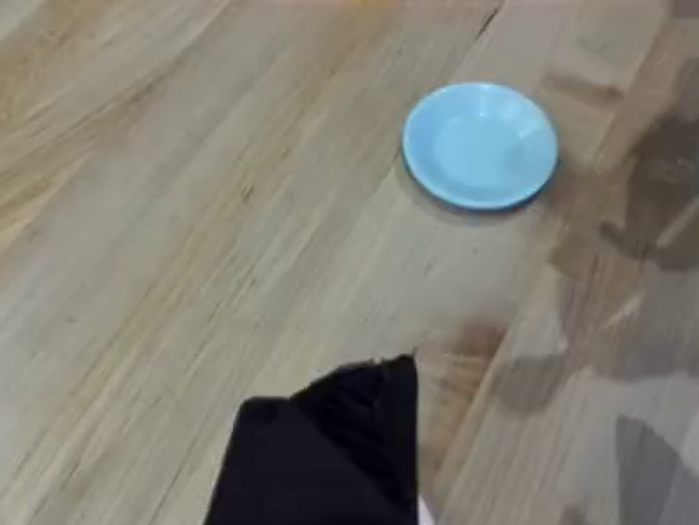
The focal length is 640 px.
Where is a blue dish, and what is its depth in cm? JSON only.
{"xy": [481, 138], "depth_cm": 33.9}
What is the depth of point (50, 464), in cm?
26.8
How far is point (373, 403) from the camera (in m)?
0.143
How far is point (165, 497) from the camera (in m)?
0.265
